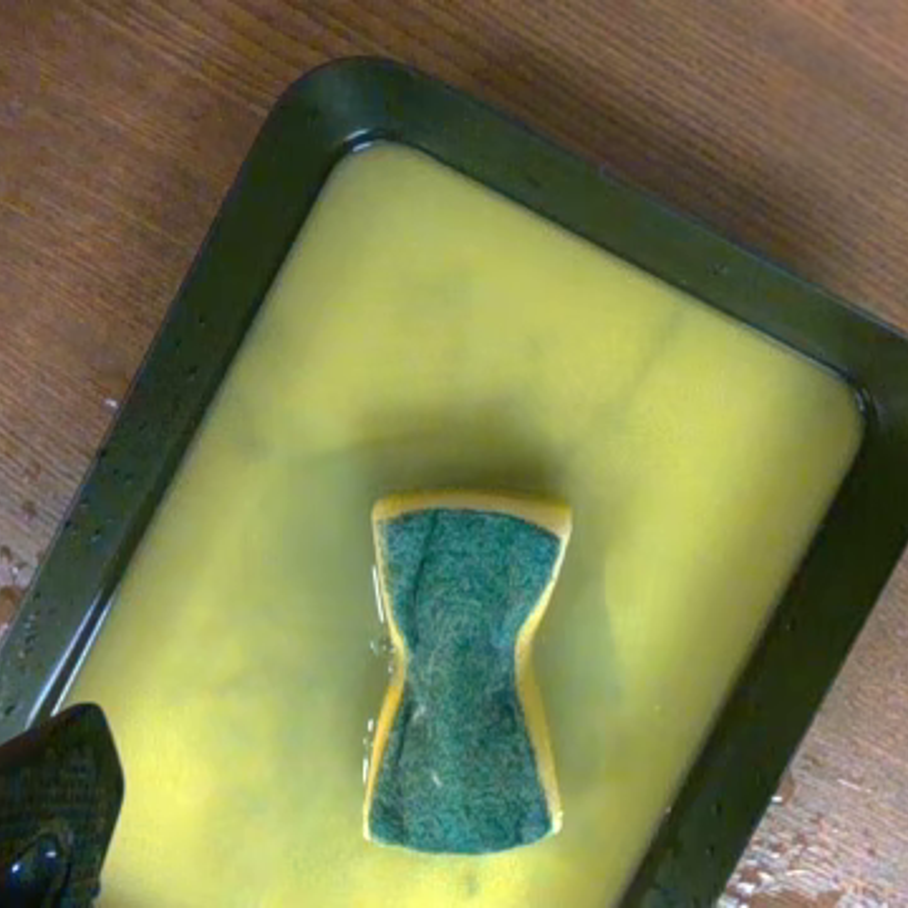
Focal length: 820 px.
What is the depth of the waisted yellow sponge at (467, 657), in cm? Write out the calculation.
True size: about 9.5 cm
Edges: (460, 854), (473, 493)
Apparent size = sqrt((473 - 460)^2 + (854 - 493)^2) = 361 px
Depth = focal length * true size / apparent size = 820 * 9.5 / 361 = 21.6 cm
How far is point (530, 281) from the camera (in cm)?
23.8
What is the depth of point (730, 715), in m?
0.237
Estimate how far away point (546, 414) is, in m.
0.240
